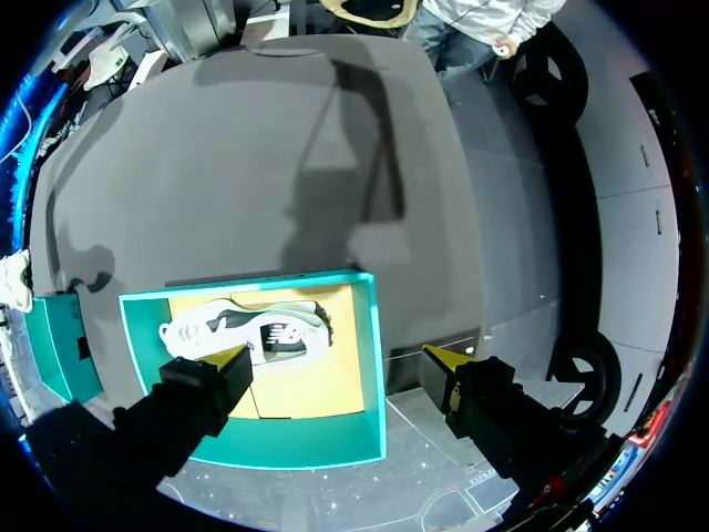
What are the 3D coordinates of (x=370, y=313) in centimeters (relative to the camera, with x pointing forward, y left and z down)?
(27.6, -2.8, 5.7)

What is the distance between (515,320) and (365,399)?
1.498 metres

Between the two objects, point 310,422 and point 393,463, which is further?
point 393,463

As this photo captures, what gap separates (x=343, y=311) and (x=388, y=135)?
13.75 inches

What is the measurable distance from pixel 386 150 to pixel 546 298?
1.864 meters

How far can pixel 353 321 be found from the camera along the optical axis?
1.322ft

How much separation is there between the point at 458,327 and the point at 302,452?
0.380 meters

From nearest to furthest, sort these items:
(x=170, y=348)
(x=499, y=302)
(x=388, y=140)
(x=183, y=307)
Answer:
(x=170, y=348), (x=183, y=307), (x=388, y=140), (x=499, y=302)

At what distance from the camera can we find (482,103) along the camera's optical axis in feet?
4.199

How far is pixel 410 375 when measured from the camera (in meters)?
0.420

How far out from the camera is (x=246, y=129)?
37.6cm

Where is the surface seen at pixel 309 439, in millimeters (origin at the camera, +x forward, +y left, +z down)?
(326, 65, 306)

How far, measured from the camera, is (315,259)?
1.300 feet

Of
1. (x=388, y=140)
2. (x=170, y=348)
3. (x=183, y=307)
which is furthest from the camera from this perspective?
(x=388, y=140)

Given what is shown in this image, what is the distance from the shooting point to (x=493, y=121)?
129.0cm

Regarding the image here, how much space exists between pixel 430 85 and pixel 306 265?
51.9 centimetres

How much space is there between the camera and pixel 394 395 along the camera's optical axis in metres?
0.412

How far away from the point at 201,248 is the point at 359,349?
338 millimetres

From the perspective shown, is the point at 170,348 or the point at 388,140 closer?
the point at 170,348

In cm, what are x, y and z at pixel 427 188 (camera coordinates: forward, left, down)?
(42.2, -15.7, -14.9)

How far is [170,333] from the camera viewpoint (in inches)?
11.72

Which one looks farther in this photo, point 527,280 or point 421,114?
point 527,280

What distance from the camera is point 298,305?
37.6 cm
